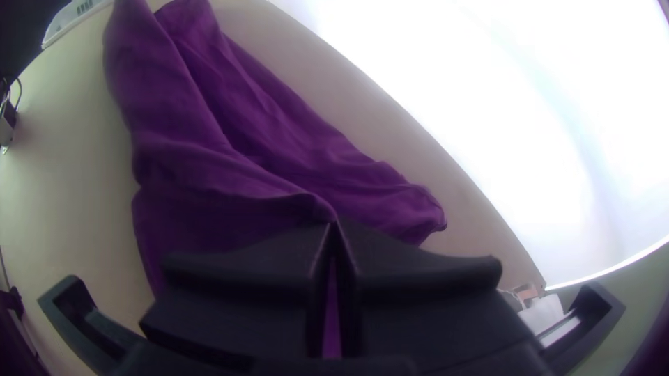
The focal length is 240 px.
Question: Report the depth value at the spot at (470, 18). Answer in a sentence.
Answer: The spot at (470, 18) lies at roughly 0.376 m from the camera.

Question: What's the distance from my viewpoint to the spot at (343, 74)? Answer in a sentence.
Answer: The spot at (343, 74) sits 0.361 m from the camera.

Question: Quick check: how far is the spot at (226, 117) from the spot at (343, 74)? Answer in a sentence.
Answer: The spot at (226, 117) and the spot at (343, 74) are 0.198 m apart.

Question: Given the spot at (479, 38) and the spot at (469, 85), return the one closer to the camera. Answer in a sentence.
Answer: Of the two, the spot at (479, 38) and the spot at (469, 85), the one nearest the camera is the spot at (479, 38).

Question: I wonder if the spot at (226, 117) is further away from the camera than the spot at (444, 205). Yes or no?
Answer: No.

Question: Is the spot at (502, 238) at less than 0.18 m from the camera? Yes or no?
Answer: No.

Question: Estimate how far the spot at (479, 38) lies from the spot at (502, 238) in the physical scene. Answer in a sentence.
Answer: In the real scene, the spot at (502, 238) and the spot at (479, 38) are separated by 0.393 m, point to point.

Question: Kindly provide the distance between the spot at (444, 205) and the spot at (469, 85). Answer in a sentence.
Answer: Measured point to point, the spot at (444, 205) and the spot at (469, 85) are 0.323 m apart.

